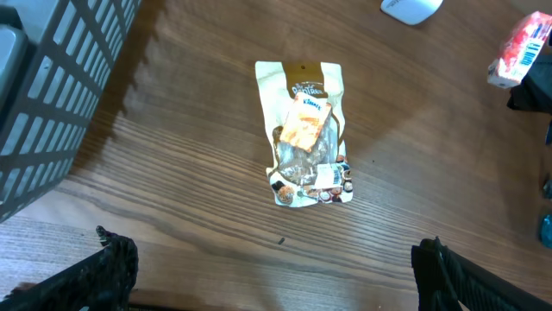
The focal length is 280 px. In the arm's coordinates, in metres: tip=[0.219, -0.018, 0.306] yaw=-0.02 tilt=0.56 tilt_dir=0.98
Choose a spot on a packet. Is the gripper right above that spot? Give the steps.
Packet: pixel (302, 90)
Going straight down, the gripper lands at: (203, 180)
Gap right in the image ≈ 0.144 m
Gap up in the image ≈ 0.137 m
Image right, in the arm's axes = (cos(yaw), sin(yaw)) = (cos(-0.02), sin(-0.02)) = (1.000, -0.020)
Image up, in the arm's axes = (-sin(yaw), cos(yaw)) = (0.020, 1.000)
Move = gap right × image right + gap up × image up = 0.144 × (1.000, -0.020) + 0.137 × (0.020, 1.000) = (0.147, 0.134) m
New position = tip + move = (0.219, -0.018) + (0.147, 0.134) = (0.366, 0.116) m
Distance to move = √(0.147² + 0.134²) = 0.199 m
Lined up (within 0.02 m)? 0.199 ≥ 0.02, so no
